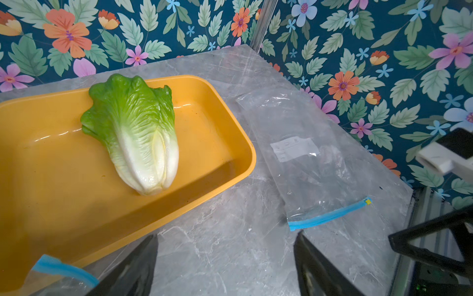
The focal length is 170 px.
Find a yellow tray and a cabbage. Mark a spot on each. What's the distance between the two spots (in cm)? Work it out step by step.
Yellow tray: at (73, 214), depth ≈ 24.0 cm
Cabbage: at (128, 119), depth ≈ 24.4 cm
Offset in the image plane ≈ 15.2 cm
Depth offset = 24.4 - 24.0 = 0.4 cm
Distance = √(offset in the image plane² + depth offset²) = √(15.2² + 0.4²) = 15.2 cm
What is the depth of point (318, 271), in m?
0.07
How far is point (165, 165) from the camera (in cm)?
24.6
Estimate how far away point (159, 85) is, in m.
0.33
